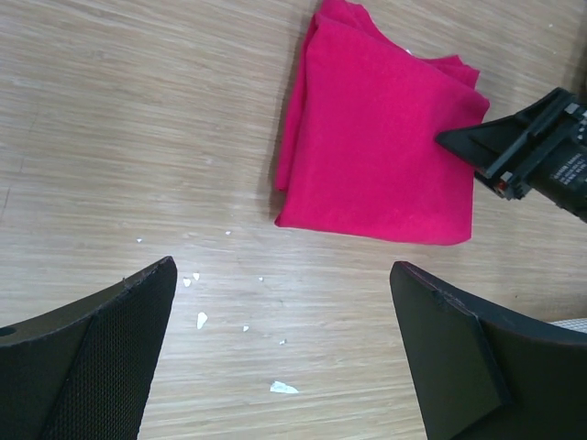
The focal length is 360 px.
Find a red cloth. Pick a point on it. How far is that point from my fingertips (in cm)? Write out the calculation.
Where the fingertips would meet: at (286, 266), depth: about 14.9 cm
Red cloth: at (363, 170), depth: about 37.9 cm
Forward = object depth - fingertip depth = 37.9 - 14.9 = 23.0 cm
Right of the fingertips: about 7.6 cm
Down from the fingertips: about -7.3 cm
Distance = sqrt(forward^2 + right^2 + down^2) = sqrt(23.0^2 + 7.6^2 + (-7.3)^2) = 25.3 cm
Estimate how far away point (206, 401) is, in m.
0.365
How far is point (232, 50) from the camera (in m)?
0.342
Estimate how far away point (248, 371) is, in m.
0.379
